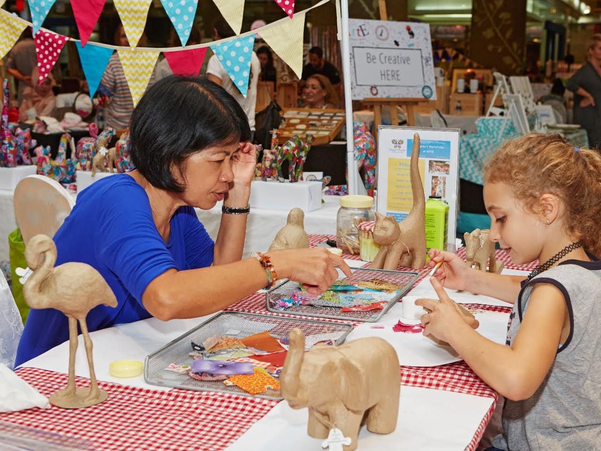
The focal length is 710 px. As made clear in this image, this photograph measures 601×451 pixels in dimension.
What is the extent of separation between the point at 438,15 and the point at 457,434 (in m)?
14.6

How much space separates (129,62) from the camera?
2745mm

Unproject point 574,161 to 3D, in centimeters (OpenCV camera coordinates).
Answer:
(53, -12, 135)

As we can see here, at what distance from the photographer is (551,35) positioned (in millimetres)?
16455

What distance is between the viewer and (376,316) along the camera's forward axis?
161cm

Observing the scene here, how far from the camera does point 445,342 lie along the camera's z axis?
1429 mm

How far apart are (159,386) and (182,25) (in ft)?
5.23

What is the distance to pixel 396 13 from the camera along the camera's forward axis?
8.27 m

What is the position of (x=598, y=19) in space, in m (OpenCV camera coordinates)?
(8.05, -5.56, 18.95)

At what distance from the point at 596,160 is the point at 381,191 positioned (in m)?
1.10

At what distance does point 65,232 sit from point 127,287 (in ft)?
1.05

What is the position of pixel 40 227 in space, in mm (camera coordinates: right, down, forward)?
(-997, 8, 2734)

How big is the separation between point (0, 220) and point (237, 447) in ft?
9.51

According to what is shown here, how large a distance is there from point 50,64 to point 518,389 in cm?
238

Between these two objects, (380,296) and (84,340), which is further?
(380,296)

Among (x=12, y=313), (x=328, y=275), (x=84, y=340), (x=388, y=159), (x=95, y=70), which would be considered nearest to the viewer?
(x=84, y=340)

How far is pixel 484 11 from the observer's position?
1026cm

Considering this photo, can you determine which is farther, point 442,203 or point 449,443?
point 442,203

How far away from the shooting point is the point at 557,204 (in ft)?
4.37

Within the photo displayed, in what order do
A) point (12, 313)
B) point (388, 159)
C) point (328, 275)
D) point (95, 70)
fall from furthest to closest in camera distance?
1. point (95, 70)
2. point (388, 159)
3. point (12, 313)
4. point (328, 275)

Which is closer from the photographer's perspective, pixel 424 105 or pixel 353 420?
pixel 353 420

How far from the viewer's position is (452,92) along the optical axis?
9.28 meters

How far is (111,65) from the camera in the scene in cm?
559
